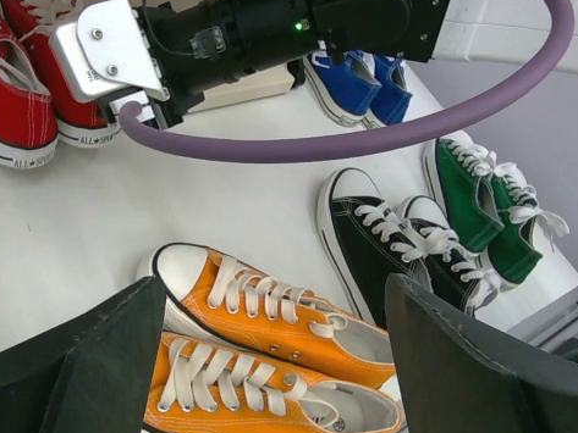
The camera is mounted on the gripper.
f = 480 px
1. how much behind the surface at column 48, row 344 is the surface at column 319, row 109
Roughly 629 mm.
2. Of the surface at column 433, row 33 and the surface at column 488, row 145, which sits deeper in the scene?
Probably the surface at column 488, row 145.
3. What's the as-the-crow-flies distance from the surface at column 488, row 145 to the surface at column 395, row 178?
Just about 314 mm.
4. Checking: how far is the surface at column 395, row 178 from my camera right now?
About 702 mm from the camera.
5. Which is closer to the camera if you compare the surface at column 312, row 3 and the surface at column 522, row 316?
The surface at column 312, row 3 is closer.
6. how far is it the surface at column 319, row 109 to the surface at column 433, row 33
That's roughly 430 mm.
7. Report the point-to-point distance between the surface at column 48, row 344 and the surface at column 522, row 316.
Looks like 677 mm.
